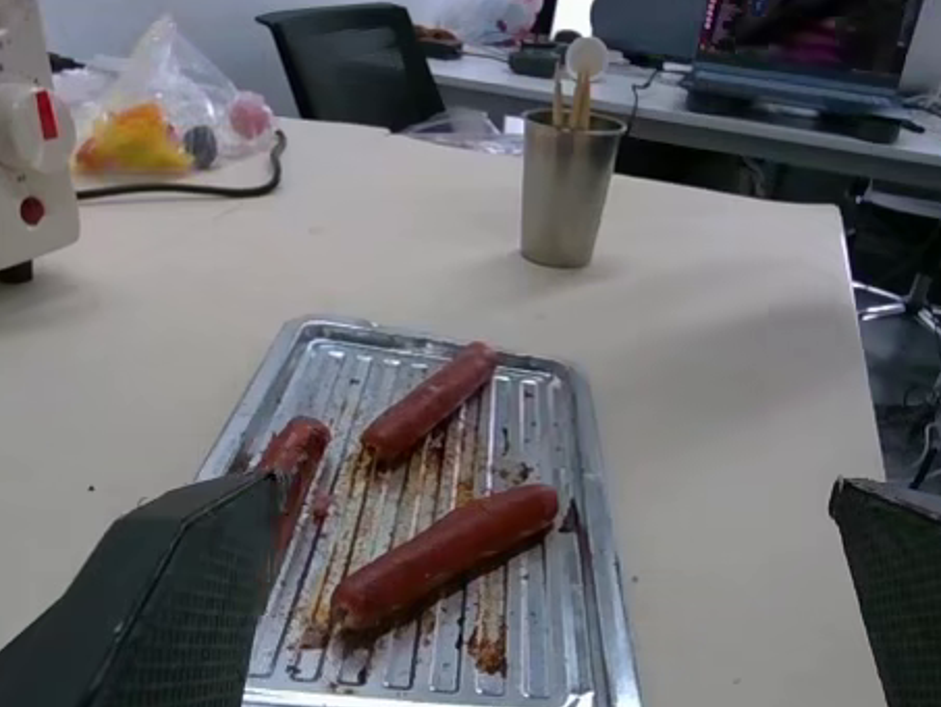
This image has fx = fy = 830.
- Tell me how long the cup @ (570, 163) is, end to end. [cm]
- ~8.3 cm.
